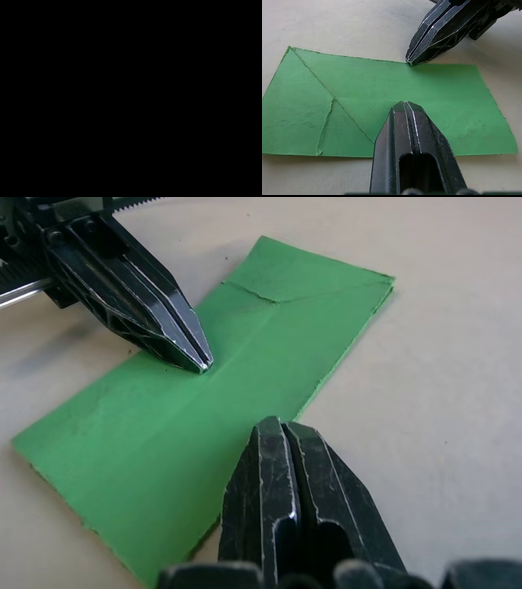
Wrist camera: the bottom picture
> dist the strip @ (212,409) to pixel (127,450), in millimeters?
31 mm.
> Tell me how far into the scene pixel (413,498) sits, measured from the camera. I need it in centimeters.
9.2 cm.
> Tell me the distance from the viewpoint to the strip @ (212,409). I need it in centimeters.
11.4 cm.
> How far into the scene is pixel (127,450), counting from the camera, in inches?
4.1 in.
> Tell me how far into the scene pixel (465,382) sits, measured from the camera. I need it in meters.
0.114 m.
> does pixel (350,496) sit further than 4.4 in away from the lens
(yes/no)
No.
